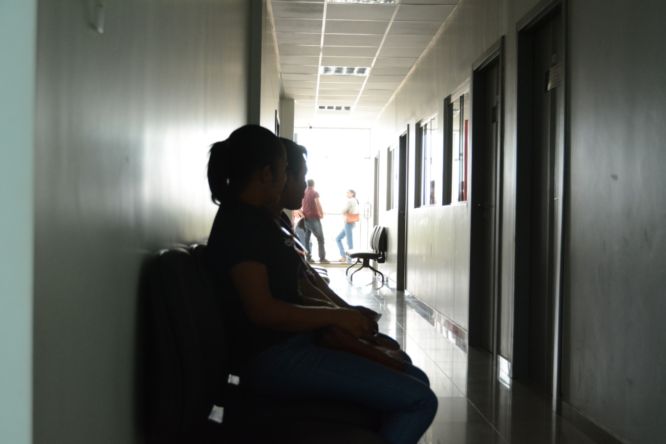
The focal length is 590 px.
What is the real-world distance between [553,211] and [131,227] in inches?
119

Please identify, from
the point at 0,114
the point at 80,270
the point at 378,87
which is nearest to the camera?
the point at 0,114

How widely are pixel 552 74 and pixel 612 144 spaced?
44.9 inches

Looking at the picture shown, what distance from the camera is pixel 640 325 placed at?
2545 mm

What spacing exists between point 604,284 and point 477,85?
2.87 m

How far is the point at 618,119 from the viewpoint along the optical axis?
2.76 m

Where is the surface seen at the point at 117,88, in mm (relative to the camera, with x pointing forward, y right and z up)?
(1285, -468, 290)

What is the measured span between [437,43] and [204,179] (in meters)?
4.97

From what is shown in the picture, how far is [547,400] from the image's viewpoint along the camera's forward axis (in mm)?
3627

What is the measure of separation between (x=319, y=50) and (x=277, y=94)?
109cm

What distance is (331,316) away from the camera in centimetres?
188

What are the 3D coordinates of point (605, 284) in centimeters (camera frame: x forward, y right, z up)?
(285, 132, -30)

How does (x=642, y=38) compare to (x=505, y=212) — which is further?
(x=505, y=212)

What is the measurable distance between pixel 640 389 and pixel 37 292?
8.13 ft

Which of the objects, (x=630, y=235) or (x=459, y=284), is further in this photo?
(x=459, y=284)

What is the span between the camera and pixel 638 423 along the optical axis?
8.30 feet

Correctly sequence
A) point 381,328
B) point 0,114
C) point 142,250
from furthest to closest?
point 381,328, point 142,250, point 0,114

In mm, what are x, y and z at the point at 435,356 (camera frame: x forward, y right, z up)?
(4793, 829, -1092)

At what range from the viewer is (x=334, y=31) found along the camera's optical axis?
7.19 m

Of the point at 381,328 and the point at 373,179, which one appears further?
the point at 373,179

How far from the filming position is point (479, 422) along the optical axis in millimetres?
3172

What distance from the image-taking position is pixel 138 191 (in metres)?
1.51

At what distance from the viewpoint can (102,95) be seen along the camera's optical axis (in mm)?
1188
